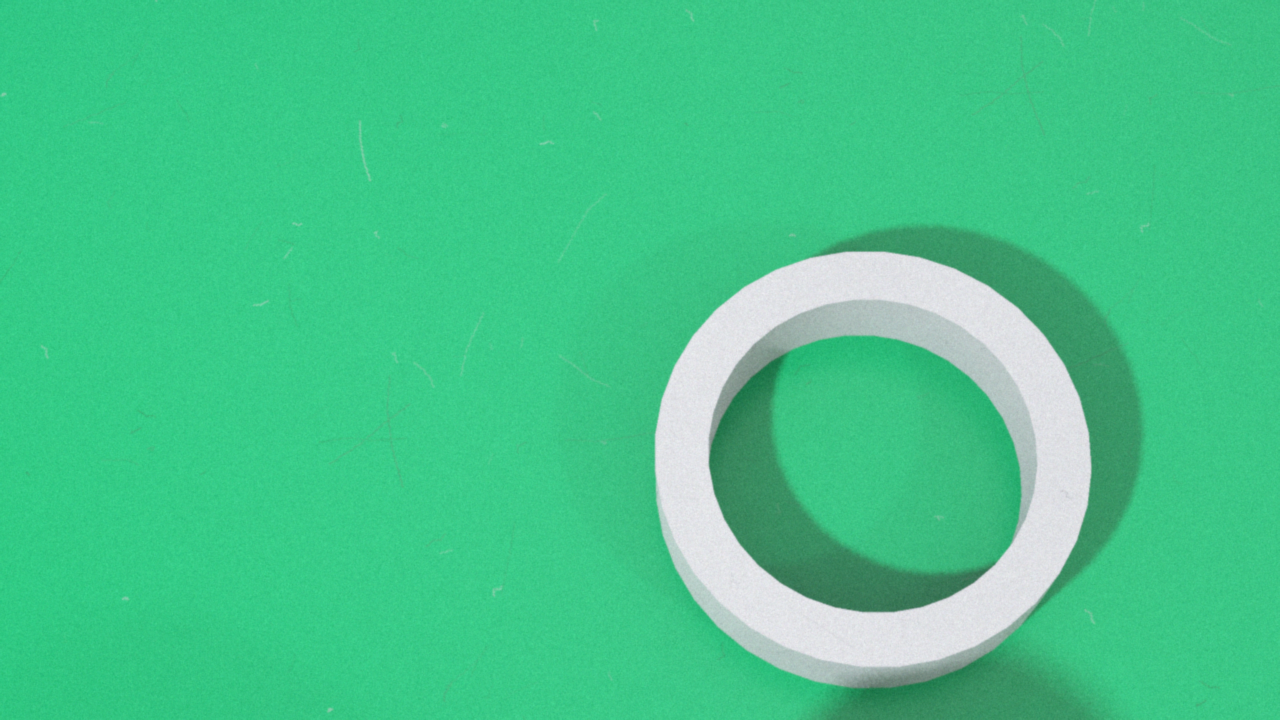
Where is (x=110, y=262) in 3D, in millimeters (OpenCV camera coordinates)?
(-134, -25, 542)

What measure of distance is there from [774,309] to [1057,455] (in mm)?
74

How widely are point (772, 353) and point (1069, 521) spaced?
0.084 m

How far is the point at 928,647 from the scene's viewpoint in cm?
48.0

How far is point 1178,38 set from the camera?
55.8 cm

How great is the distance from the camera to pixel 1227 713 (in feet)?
1.635

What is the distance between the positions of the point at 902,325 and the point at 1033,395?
3.9 cm

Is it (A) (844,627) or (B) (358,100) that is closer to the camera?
(A) (844,627)

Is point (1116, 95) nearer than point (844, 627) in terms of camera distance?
No

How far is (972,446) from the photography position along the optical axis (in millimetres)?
521

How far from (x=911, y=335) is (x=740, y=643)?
0.286 feet

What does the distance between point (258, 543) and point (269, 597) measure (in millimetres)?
14

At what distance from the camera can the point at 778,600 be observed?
485 millimetres

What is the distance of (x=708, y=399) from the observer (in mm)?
501

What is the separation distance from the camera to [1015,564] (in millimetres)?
487

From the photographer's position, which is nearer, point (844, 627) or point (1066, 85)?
point (844, 627)

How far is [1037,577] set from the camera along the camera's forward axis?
485mm

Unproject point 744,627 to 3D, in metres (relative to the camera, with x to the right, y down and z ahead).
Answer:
(0.024, 0.061, 0.487)

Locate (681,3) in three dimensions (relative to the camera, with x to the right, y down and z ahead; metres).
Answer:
(0.011, -0.094, 0.564)

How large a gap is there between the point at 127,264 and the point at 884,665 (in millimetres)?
215

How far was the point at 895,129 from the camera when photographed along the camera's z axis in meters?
0.551
